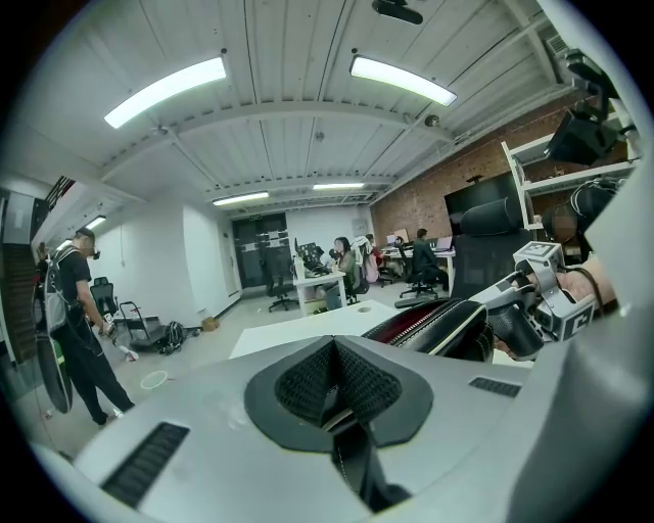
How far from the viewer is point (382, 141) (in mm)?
2272

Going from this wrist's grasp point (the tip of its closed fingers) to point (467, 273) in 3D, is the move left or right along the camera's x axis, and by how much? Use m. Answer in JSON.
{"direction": "right", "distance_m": 0.752}

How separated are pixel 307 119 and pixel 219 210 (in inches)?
134.80

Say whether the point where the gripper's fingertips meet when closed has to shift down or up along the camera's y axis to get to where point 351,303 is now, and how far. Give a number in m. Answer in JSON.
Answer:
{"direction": "down", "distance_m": 0.633}

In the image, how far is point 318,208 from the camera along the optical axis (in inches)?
180.24

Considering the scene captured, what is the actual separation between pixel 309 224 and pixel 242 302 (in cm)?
292.3

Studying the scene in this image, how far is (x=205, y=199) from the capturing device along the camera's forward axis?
110.19 inches

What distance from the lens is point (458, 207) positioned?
1.95 meters

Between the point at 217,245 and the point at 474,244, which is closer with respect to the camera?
the point at 474,244

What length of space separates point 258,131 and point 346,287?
2.56m

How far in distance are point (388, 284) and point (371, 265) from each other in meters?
1.79

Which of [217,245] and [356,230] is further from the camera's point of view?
[356,230]

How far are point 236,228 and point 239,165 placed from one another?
2.33 meters

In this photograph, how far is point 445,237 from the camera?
2.71m

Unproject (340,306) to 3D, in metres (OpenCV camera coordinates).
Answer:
(0.124, 0.623, 2.025)

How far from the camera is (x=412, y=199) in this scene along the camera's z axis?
11.074 ft

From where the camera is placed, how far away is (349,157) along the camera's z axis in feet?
8.99

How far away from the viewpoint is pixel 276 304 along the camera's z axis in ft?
10.26

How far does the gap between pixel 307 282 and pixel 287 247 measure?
10.038ft

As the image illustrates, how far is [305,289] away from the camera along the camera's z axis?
8.840 ft

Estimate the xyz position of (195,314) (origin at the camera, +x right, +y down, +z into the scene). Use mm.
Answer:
(-2402, 948, 2139)

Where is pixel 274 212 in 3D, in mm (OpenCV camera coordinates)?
(-1702, -1425, 4344)

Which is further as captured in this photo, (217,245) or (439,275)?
(217,245)

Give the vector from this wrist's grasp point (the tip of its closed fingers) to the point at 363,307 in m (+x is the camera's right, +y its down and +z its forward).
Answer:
(0.130, 0.154, 0.542)

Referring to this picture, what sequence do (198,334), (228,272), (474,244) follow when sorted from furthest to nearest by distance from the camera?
(228,272) → (198,334) → (474,244)

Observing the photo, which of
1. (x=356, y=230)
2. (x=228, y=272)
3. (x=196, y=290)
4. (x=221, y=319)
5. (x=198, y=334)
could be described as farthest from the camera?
(x=356, y=230)

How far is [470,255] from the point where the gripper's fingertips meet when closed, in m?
0.96
